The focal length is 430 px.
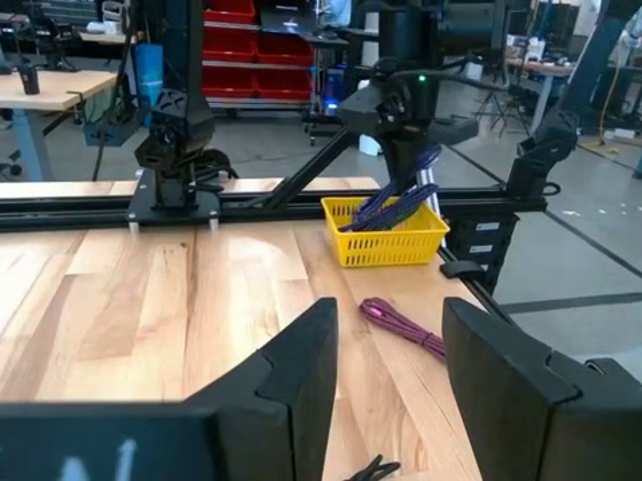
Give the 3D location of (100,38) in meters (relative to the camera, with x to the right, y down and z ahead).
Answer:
(-1.607, -1.489, 3.304)

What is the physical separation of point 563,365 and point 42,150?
236.6 centimetres

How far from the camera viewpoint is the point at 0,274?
20.63 inches

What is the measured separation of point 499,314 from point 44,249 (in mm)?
574

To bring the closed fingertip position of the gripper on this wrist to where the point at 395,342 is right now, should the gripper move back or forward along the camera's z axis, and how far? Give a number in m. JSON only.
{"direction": "forward", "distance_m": 0.336}

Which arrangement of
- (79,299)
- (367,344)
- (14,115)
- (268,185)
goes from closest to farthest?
(367,344), (79,299), (268,185), (14,115)

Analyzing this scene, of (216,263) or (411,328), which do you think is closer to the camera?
(411,328)

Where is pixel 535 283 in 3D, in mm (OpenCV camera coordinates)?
(1050, 212, 2033)

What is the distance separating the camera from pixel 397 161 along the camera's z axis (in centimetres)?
53.2

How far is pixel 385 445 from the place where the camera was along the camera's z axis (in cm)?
33.7

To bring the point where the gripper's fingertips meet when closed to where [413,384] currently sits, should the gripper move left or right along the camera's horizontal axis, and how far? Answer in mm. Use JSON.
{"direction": "right", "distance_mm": 68}

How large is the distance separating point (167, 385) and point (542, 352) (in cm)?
37.2

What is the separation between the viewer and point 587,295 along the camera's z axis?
1.957 meters

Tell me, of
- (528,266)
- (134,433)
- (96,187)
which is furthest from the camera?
(528,266)

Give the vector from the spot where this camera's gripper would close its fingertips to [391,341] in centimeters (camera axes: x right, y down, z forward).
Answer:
(5.5, 8.5, 33.8)

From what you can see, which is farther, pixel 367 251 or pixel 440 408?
pixel 367 251

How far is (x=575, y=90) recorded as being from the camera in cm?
65.4

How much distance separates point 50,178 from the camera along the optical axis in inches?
82.40

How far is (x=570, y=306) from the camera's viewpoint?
1873 millimetres

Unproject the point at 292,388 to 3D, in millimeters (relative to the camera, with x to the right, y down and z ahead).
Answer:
(-4, 21, 63)

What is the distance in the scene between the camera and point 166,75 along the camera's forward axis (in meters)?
0.564

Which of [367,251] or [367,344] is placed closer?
[367,344]

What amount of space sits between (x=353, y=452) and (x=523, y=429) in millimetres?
298

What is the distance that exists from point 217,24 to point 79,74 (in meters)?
2.380

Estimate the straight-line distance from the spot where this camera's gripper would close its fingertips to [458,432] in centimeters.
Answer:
29.4

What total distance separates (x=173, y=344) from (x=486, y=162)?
3.495 m

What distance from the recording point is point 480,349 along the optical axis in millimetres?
80
